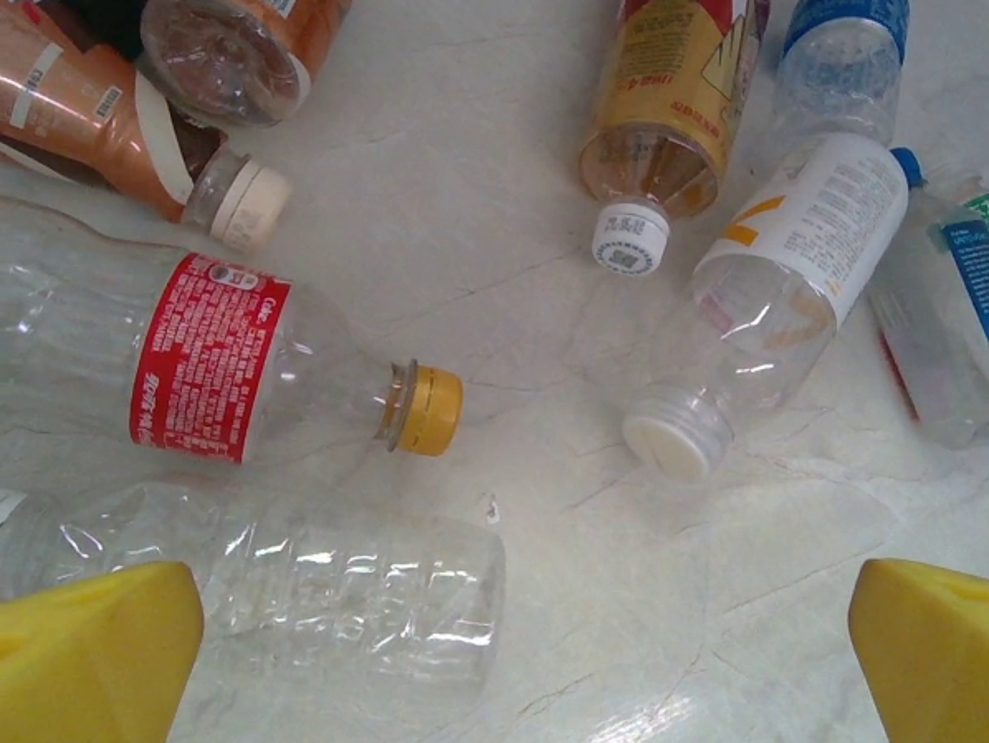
**Question:** Would the yellow cap seen at (432,422) have to move leftward in the image to sit directly above or below the white-labelled bottle seen at (778,283)?
**Answer:** no

**Question:** If the picture were rotated 90 degrees to the right, would the white cap seen at (630,240) sit above or below the yellow cap seen at (432,422)?
**Answer:** below

